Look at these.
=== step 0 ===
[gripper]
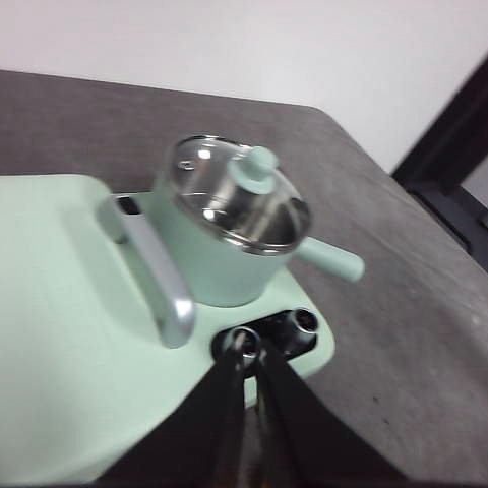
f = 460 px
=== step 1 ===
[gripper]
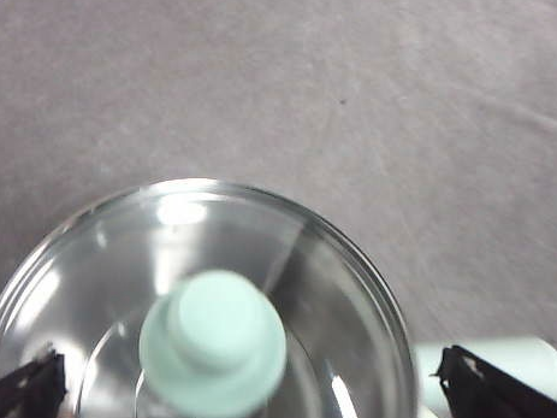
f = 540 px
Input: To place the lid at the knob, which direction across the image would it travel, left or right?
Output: Left.
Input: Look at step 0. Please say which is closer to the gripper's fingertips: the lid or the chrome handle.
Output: The chrome handle.
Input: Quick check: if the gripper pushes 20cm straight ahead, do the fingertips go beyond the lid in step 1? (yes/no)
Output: Yes.
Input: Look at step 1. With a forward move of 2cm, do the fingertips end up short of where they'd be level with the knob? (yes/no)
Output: Yes.
